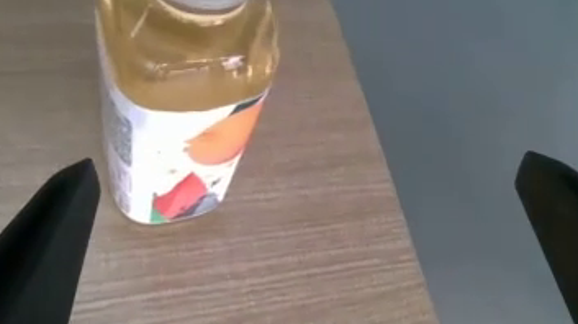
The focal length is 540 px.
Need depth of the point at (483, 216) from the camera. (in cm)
Roughly 131.6 cm
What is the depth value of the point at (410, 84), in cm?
Roughly 141.1 cm
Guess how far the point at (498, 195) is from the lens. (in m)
Roughly 1.354 m
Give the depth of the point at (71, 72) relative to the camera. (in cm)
Roughly 31.2 cm
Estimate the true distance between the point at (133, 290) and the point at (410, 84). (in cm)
Roughly 123.6 cm
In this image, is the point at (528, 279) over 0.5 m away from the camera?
Yes
